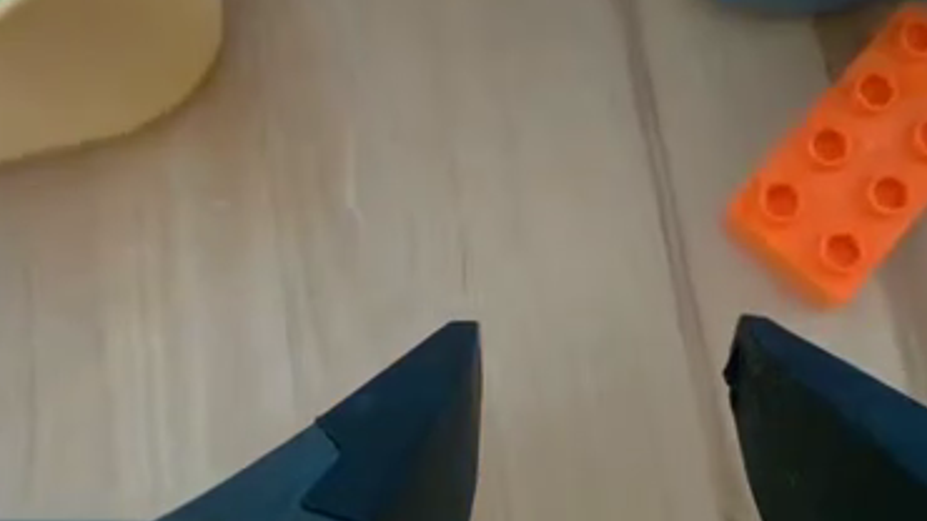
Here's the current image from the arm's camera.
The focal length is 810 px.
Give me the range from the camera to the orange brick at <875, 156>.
It's about 180 mm away.

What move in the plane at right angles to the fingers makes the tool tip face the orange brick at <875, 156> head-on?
Jog 66 mm to the right and 8 mm up.

